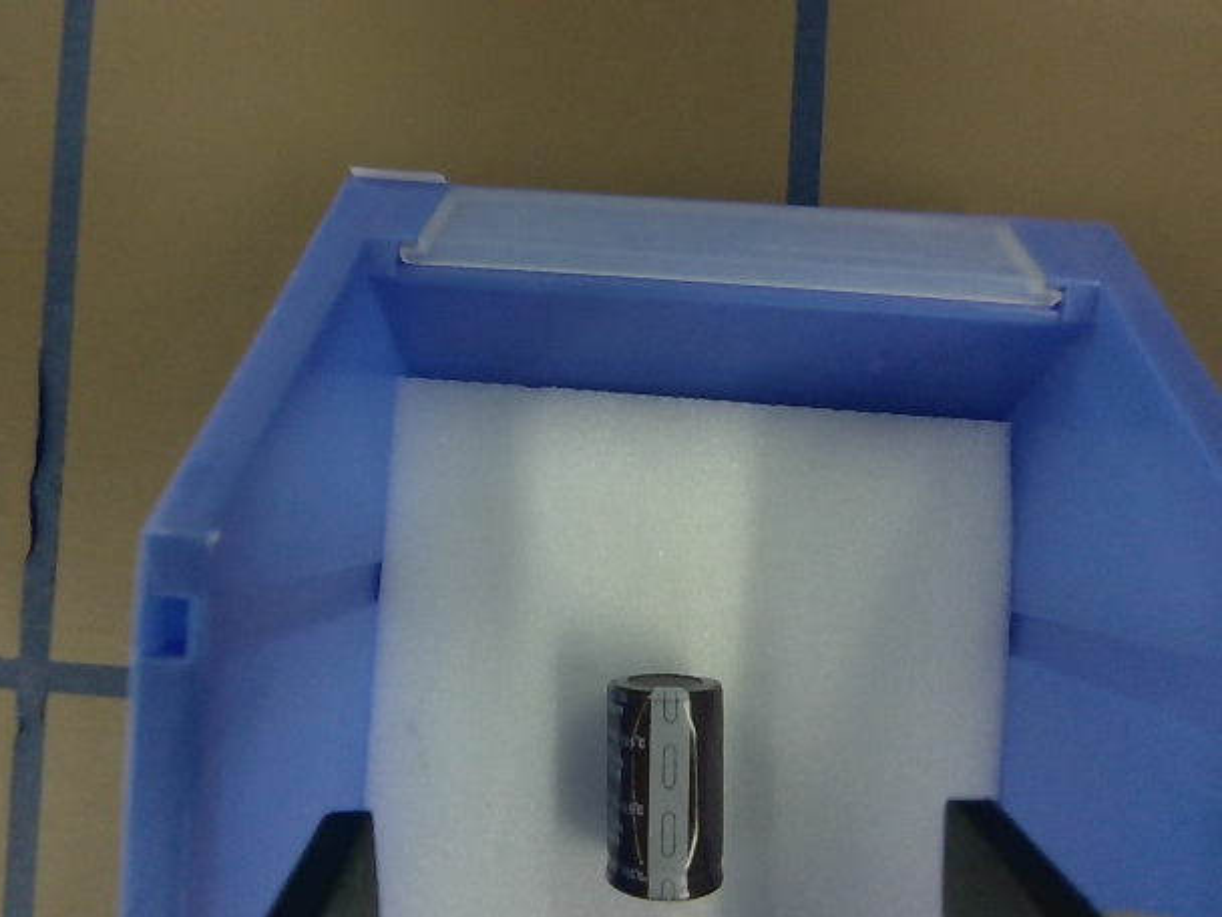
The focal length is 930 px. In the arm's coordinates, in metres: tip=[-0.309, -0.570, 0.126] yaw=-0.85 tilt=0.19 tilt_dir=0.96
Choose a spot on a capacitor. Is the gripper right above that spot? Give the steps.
Capacitor: at (662, 714)
Spot straight below the gripper: (646, 741)
Error right in the picture ~ 0.004 m
Error up in the picture ~ 0.007 m
Picture right, in the arm's axes = (cos(yaw), sin(yaw)) = (cos(-0.85), sin(-0.85)) = (0.660, -0.751)
Picture up, in the arm's axes = (-sin(yaw), cos(yaw)) = (0.751, 0.660)
Move = error right * picture right + error up * picture up = 0.004 * (0.660, -0.751) + 0.007 * (0.751, 0.660) = (0.008, 0.002) m
New position = tip + move = (-0.309, -0.570) + (0.008, 0.002) = (-0.301, -0.568) m
Length of the move = sqrt(0.008**2 + 0.002**2) = 0.008 m
Lined up (within 0.02 m)? 0.008 < 0.02, so yes
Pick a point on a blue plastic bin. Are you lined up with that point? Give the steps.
Blue plastic bin: at (1028, 322)
Spot straight below the gripper: (646, 741)
Error right in the picture ~ 0.096 m
Error up in the picture ~ 0.103 m
Picture right, in the arm's axes = (cos(yaw), sin(yaw)) = (cos(-0.85), sin(-0.85)) = (0.660, -0.751)
Picture up, in the arm's axes = (-sin(yaw), cos(yaw)) = (0.751, 0.660)
Move = error right * picture right + error up * picture up = 0.096 * (0.660, -0.751) + 0.103 * (0.751, 0.660) = (0.141, -0.004) m
New position = tip + move = (-0.309, -0.570) + (0.141, -0.004) = (-0.168, -0.574) m
Length of the move = sqrt(0.141**2 + (-0.004)**2) = 0.141 m
Lined up (within 0.02 m)? 0.141 >= 0.02, so no
